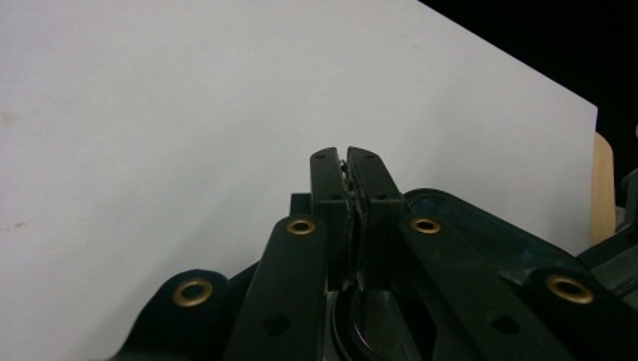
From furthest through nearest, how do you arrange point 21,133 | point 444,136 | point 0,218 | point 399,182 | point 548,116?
point 548,116 → point 444,136 → point 399,182 → point 21,133 → point 0,218

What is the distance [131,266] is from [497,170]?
28.7 cm

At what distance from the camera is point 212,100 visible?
0.24 meters

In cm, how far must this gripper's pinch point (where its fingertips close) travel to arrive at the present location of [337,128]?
15.7

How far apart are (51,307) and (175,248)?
0.06 meters

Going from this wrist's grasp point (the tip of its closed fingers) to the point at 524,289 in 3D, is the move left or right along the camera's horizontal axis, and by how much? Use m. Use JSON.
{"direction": "right", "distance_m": 0.032}

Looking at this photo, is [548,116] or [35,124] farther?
[548,116]

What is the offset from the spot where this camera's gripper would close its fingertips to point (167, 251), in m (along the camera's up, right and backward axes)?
(-0.043, -0.086, -0.066)

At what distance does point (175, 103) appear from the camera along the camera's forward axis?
0.23m

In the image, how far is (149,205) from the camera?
0.605ft

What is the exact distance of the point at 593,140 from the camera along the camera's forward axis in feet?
1.18

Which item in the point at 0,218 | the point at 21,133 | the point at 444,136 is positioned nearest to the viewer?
the point at 0,218

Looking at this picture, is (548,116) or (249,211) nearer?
(249,211)

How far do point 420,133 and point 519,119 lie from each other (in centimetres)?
13.6

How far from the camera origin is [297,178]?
0.733 feet

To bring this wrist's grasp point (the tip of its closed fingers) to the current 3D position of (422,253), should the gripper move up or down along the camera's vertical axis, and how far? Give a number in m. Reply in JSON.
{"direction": "down", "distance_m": 0.019}

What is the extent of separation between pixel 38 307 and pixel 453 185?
268 mm

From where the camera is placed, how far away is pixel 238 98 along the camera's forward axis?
9.69 inches

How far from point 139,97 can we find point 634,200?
0.27 m

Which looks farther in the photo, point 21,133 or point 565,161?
point 565,161

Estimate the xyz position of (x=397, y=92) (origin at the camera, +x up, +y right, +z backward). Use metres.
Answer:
(0.083, 0.074, -0.308)

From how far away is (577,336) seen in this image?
0.05 m

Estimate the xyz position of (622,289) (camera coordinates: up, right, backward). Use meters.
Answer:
(-0.039, 0.108, -0.115)

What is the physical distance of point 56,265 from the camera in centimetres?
15.6

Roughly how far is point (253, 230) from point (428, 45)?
30.3 cm

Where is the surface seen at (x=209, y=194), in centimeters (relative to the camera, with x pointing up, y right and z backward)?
(-0.8, -6.6, -19.8)

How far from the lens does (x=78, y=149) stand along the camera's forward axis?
0.621ft
